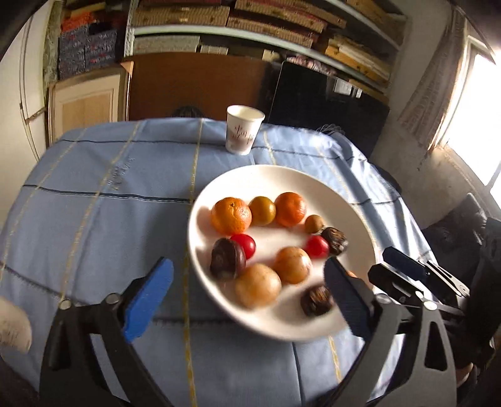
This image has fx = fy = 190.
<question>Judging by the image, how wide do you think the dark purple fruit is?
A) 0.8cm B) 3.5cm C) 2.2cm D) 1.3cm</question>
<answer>B</answer>
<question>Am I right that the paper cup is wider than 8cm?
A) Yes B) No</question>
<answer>B</answer>
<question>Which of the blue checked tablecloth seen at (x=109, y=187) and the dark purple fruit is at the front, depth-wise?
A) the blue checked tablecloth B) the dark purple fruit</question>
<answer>B</answer>
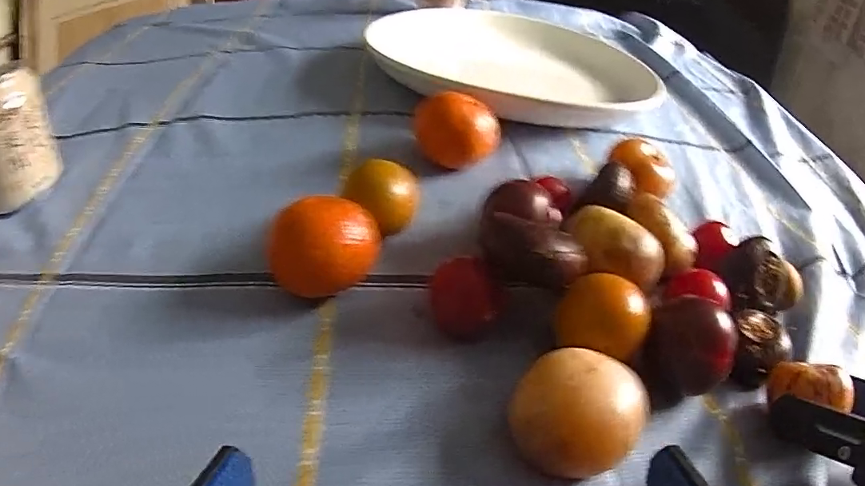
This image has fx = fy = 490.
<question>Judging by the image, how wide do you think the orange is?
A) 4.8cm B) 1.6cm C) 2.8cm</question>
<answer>A</answer>
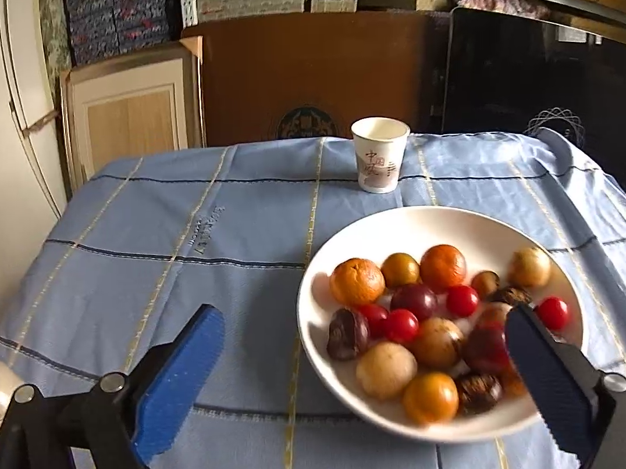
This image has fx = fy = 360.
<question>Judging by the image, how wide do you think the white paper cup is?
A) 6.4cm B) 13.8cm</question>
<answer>A</answer>
